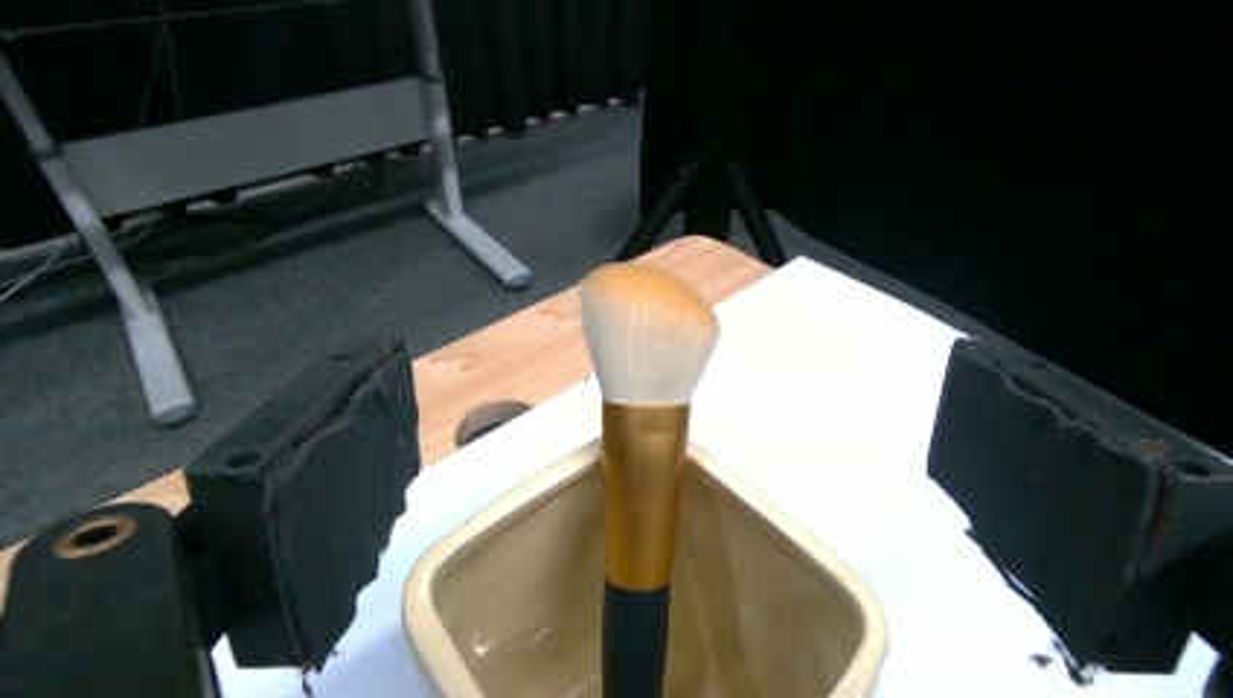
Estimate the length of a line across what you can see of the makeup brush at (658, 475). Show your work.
Real size ~ 9.6 cm
Endpoints: (646, 267), (668, 647)
Size in the image = sqrt((668 - 646)**2 + (647 - 267)**2) = 381 px
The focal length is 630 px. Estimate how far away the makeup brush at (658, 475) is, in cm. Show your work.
Depth = focal length * real size / size in the image = 630 * 9.6 / 381 = 15.9 cm
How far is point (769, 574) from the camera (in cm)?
15.6
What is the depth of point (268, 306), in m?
1.443
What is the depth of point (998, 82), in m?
1.010
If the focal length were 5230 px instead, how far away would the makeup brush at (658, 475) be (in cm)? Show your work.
Depth = focal length * real size / size in the image = 5230 * 9.6 / 381 = 131.8 cm
